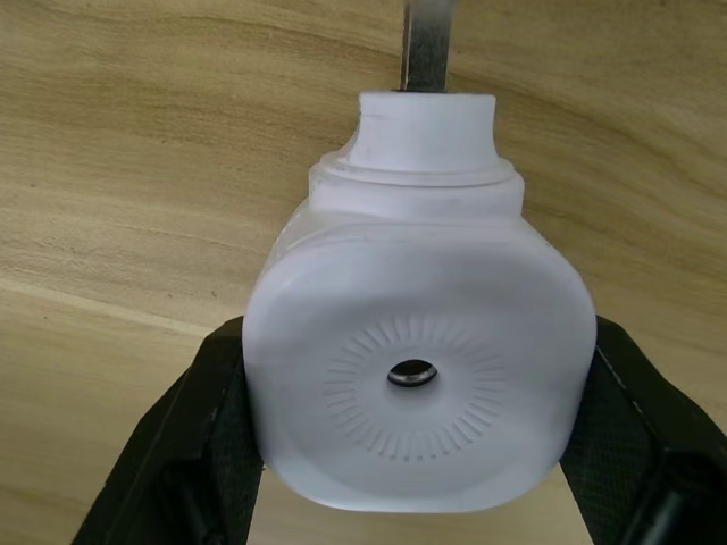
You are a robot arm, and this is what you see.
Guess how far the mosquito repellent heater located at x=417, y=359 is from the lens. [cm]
I'd estimate 7.7cm.
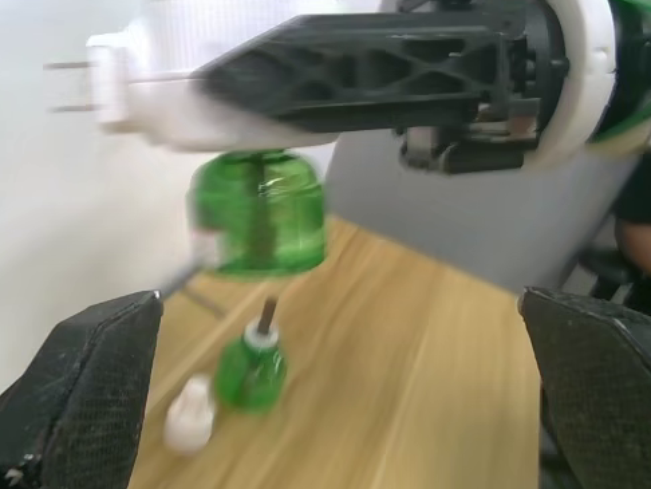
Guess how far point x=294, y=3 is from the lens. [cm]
I'd estimate 12.2cm.
